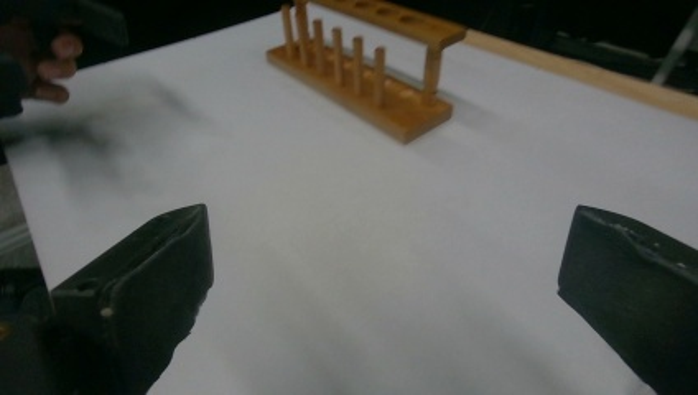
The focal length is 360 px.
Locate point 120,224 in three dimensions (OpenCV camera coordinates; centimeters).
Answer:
(-16.9, 2.1, 26.5)

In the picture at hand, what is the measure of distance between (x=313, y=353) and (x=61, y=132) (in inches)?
13.71

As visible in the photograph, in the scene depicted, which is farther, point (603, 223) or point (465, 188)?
point (465, 188)

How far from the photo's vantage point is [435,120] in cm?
33.5

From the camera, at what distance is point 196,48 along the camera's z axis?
19.79 inches

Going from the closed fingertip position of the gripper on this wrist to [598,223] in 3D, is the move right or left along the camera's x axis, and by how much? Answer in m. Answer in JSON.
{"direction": "right", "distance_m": 0.045}

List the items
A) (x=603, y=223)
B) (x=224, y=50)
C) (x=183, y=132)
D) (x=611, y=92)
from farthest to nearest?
(x=224, y=50), (x=611, y=92), (x=183, y=132), (x=603, y=223)

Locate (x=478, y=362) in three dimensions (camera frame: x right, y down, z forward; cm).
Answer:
(6.8, 8.7, 18.7)

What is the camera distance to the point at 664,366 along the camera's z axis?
0.064 metres

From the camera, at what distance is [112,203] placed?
11.09 inches

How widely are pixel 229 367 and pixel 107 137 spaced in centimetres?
27.9

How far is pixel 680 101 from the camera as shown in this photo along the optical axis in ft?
1.296

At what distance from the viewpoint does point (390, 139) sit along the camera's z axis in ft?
1.090

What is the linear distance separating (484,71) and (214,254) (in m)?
0.360

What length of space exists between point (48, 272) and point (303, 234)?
170mm

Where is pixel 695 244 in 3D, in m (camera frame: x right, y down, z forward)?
(0.229, 0.031, 0.235)

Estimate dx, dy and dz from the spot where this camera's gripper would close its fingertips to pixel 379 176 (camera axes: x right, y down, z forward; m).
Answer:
(0.017, -0.023, 0.182)

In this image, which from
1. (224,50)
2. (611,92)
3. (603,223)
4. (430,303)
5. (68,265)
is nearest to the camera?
(603,223)

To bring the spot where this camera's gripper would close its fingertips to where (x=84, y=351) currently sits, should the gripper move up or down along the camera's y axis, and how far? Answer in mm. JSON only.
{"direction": "down", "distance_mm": 17}

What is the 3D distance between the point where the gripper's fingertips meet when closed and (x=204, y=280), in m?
0.053

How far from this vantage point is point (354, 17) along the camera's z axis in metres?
0.340

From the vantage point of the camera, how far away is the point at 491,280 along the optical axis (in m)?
0.222

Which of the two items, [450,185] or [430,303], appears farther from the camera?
[450,185]

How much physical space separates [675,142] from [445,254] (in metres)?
0.251

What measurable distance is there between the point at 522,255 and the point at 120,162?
1.107 ft

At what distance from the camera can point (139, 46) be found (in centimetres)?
53.8

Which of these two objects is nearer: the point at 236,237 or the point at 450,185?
the point at 236,237
